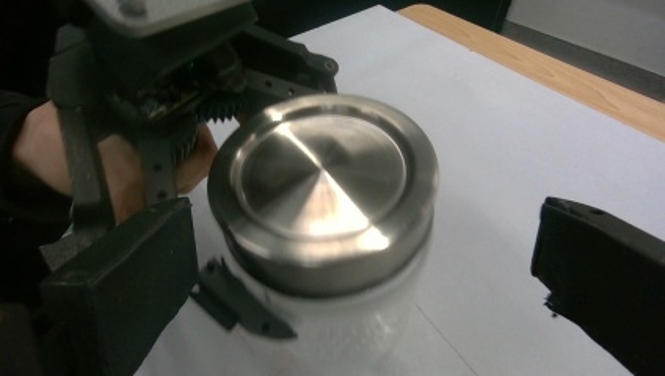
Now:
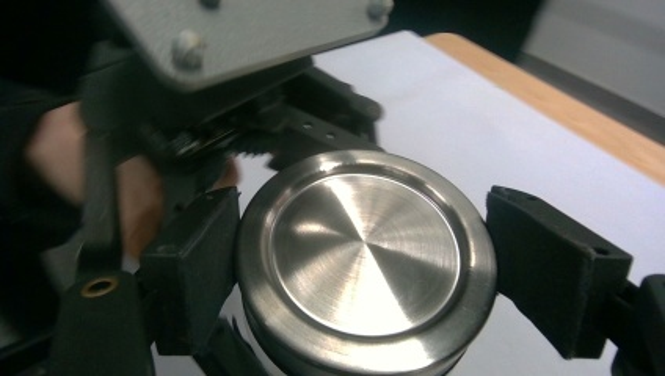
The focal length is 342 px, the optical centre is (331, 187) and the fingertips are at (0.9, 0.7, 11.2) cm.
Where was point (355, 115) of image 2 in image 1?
[313, 72]
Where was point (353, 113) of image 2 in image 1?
[311, 70]
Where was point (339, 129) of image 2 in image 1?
[300, 86]
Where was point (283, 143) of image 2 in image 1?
[247, 104]
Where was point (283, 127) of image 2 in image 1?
[244, 87]
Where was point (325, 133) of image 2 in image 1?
[286, 91]
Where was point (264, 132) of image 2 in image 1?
[227, 93]
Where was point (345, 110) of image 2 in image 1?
[303, 68]
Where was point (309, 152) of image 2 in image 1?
[269, 104]
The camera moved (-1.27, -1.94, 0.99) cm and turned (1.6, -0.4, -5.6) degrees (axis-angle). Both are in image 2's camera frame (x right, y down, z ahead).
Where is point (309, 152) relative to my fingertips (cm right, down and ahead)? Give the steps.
In image 1: (269, 104)
Lens distortion: small
Without the rotation = (269, 104) rotated by (-1.6, 0.4, 5.6) degrees = (280, 109)
Parallax in y = 109 - 152 = -43 px
Pixels from centre = 109 - 187 = -78 px
Depth = (focal length * move down - pixels from centre * move ahead) / parallax = (342 * (-1.94) - (-78) * 0.99) / (-43) = (-663.48 - (-77.22)) / (-43) = -586.26 / (-43) = 13.6 cm
Right of the camera = (x - centre x) * depth / focal length = (309 - 331) * 13.6 / 342 = -0.9 cm
Down from the camera = (y - centre y) * depth / focal length = (152 - 187) * 13.6 / 342 = -1.4 cm
Offset = (right, down, depth) - fingertips = (-0.9, -1.4, 13.6) - (0.9, 0.7, 11.2) = (-1.8, -2.1, 2.4) cm
Between the fingers? no
